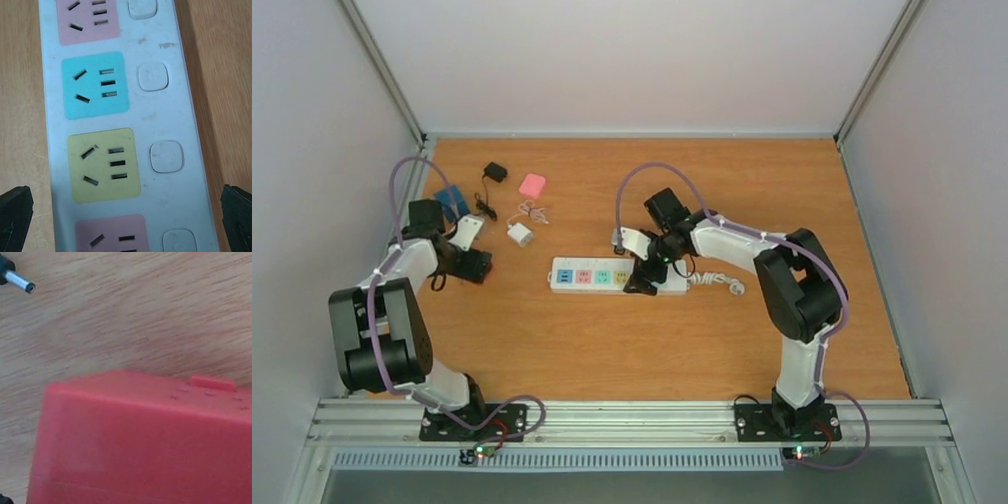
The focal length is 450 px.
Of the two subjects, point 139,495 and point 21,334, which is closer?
point 139,495

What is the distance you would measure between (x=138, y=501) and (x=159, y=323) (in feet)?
0.228

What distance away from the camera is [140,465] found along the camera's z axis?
74 mm

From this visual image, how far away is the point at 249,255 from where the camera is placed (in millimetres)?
126

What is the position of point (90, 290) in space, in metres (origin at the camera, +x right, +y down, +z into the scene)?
(-0.010, -0.027, 0.137)

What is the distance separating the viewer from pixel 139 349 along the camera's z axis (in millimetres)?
135

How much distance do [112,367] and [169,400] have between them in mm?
59

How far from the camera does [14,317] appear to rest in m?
0.142

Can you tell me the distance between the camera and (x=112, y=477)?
0.075m

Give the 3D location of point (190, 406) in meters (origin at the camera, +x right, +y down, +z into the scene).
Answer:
(0.011, 0.005, 0.077)

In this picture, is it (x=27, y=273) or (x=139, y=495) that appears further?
(x=27, y=273)

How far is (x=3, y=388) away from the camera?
145 mm

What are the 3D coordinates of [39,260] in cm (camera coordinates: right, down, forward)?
(-2.6, -3.6, 14.0)

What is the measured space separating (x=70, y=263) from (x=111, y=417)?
76 millimetres

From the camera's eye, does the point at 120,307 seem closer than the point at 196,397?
No

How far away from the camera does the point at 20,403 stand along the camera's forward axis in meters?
0.144

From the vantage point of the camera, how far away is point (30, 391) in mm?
143

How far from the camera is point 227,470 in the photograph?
71 mm

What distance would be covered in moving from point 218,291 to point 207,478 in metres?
0.072

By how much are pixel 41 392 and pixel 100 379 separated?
0.044 metres
